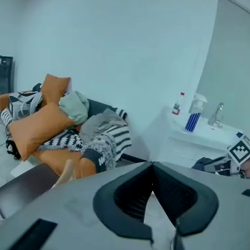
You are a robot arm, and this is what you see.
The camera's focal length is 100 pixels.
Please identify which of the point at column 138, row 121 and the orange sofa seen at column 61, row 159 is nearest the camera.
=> The orange sofa seen at column 61, row 159
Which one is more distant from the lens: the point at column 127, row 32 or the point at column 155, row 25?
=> The point at column 127, row 32
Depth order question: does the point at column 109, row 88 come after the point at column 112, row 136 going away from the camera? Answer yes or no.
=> Yes
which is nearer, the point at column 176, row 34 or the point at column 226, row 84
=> The point at column 176, row 34
